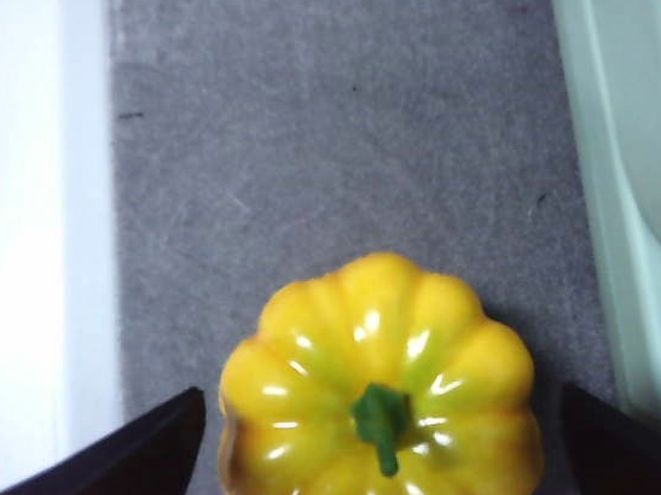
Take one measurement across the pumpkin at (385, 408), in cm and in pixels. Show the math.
Actual span ≈ 7.0 cm
Endpoints: (222, 408), (528, 408)
Span in the image = 528 - 222 = 306 px
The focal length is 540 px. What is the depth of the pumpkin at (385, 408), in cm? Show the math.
Depth = focal length × actual span / span in the image = 540 × 7.0 / 306 = 12.4 cm
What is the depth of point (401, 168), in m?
0.182
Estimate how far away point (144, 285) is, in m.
0.181
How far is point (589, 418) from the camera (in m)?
0.105
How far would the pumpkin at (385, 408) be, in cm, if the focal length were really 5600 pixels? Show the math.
Depth = focal length × actual span / span in the image = 5600 × 7.0 / 306 = 128.1 cm
